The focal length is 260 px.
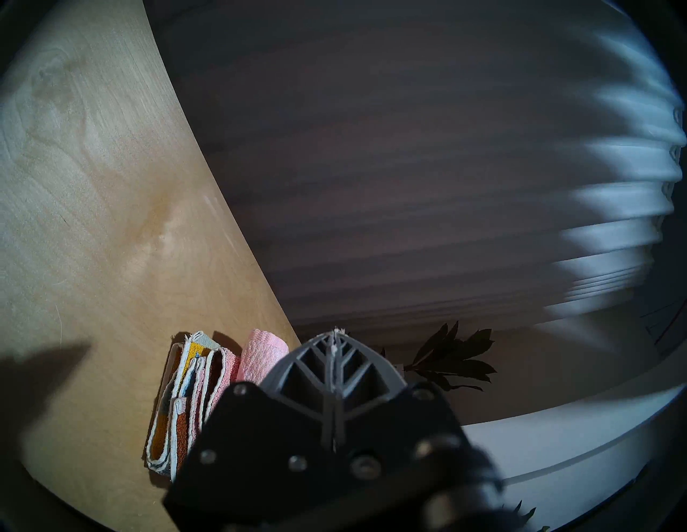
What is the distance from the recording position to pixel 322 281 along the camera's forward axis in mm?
1265

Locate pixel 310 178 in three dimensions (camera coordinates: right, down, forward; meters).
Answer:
(-0.105, -0.314, 0.948)

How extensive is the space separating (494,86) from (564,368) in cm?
166.5

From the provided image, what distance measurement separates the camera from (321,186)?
966 mm

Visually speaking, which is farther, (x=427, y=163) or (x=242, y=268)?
(x=427, y=163)

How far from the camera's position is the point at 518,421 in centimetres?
82.3

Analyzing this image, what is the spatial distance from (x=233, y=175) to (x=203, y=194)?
0.653 meters

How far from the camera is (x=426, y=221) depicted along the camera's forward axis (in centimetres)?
106.0

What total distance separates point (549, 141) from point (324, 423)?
1226mm

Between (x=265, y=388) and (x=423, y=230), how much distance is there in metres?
1.089

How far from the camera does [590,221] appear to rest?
1084 mm

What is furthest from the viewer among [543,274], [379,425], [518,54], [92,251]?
[543,274]

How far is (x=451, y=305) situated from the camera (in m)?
1.401

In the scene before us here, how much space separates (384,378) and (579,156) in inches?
52.79

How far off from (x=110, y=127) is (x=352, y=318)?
1.355 metres

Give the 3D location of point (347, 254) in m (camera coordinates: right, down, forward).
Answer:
(0.038, -0.046, 1.162)

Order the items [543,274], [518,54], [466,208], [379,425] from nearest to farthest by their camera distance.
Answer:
1. [379,425]
2. [518,54]
3. [466,208]
4. [543,274]

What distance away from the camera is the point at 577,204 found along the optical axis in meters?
1.022

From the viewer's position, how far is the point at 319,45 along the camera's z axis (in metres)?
0.681

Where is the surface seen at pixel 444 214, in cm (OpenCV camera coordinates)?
(43.0, -20.4, 104.0)

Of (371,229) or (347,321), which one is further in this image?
(347,321)

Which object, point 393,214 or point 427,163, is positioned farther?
point 393,214

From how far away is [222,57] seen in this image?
688 millimetres
